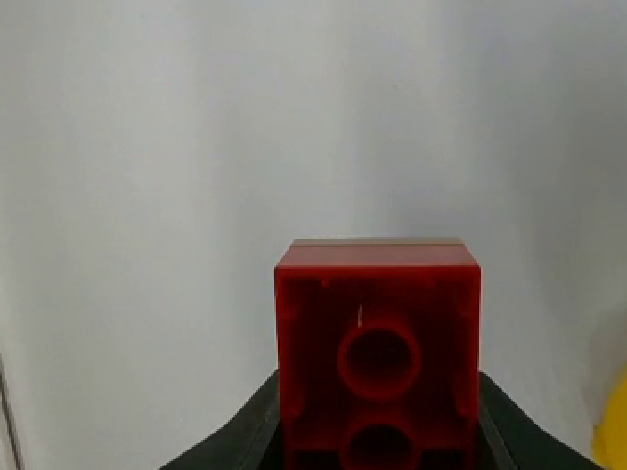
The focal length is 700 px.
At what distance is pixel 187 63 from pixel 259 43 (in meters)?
0.031

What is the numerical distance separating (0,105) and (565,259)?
0.241 metres

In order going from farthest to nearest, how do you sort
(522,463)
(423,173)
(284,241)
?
(284,241)
(423,173)
(522,463)

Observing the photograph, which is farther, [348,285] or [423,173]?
[423,173]

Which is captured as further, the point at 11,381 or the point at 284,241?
the point at 11,381

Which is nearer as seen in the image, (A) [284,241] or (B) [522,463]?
(B) [522,463]

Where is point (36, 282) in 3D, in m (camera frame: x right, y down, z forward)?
(-0.115, 0.020, 0.307)

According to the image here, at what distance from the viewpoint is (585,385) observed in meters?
0.215

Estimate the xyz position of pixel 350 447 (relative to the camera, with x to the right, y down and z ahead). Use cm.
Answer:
(0.6, 3.3, 10.7)

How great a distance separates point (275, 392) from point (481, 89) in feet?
0.471

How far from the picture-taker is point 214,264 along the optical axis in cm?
27.2

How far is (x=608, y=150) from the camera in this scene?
0.215 m

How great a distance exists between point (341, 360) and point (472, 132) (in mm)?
148

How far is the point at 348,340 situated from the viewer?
0.103 m

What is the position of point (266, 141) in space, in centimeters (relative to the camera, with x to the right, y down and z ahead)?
(-1.7, -3.4, 26.4)

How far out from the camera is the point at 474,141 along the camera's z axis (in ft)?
0.762

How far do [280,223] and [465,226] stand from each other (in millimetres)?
69

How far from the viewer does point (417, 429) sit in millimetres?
107

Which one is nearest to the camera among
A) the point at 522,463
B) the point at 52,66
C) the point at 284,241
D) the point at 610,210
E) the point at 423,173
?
the point at 522,463

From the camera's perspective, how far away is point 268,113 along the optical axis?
0.867ft

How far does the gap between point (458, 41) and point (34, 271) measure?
0.197 metres

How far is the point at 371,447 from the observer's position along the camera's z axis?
0.110m

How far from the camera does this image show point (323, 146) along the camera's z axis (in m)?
0.255
